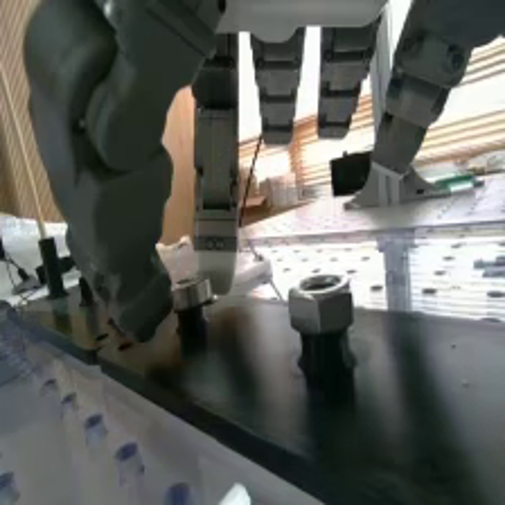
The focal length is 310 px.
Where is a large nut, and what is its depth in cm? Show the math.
Position in the image: (321, 303)
Opposite edges: (289, 305), (352, 305)
Size in pixels = 352 - 289 = 63 px
Physical size ≈ 1.8 cm
Depth = focal length * physical size / size in pixels = 310 * 1.8 / 63 = 8.9 cm
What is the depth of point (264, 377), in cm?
9.4
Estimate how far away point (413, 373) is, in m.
0.081
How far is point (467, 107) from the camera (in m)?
2.057
